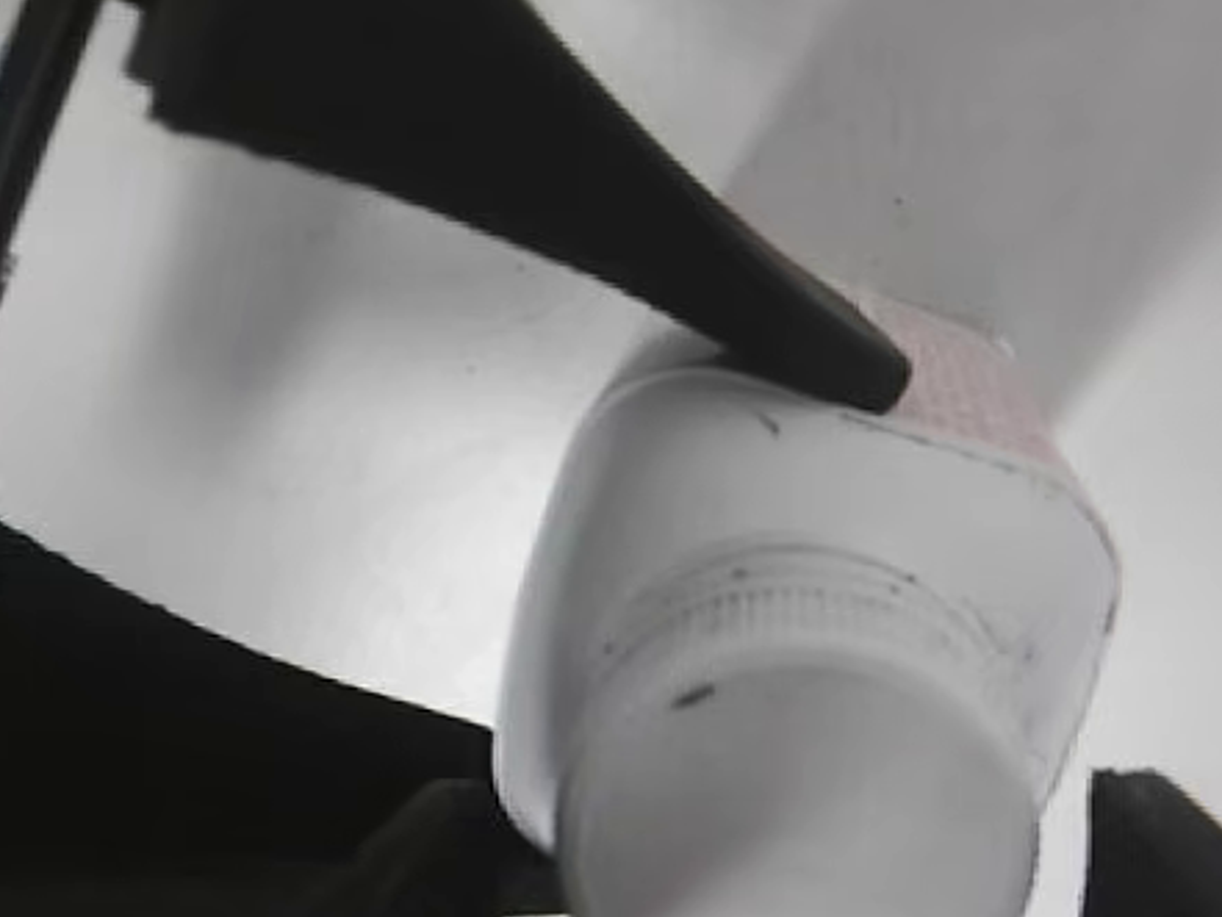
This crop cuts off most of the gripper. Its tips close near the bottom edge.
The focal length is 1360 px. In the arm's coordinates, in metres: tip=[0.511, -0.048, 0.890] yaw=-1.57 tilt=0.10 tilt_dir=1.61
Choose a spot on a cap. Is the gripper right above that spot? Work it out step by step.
Cap: at (796, 843)
Going straight down, the gripper lands at: (794, 880)
Gap right in the picture ≈ 0.001 m
Gap up in the picture ≈ 0.012 m
Picture right, in the arm's axes = (cos(yaw), sin(yaw)) = (cos(-1.57), sin(-1.57)) = (0.001, -1.000)
Picture up, in the arm's axes = (-sin(yaw), cos(yaw)) = (1.000, 0.001)
Move = gap right × picture right + gap up × picture up = 0.001 × (0.001, -1.000) + 0.012 × (1.000, 0.001) = (0.012, -0.001) m
New position = tip + move = (0.511, -0.048) + (0.012, -0.001) = (0.523, -0.049) m
Length of the move = √(0.012² + (-0.001)²) = 0.012 m
Lined up (within 0.02 m)? 0.012 < 0.02, so yes
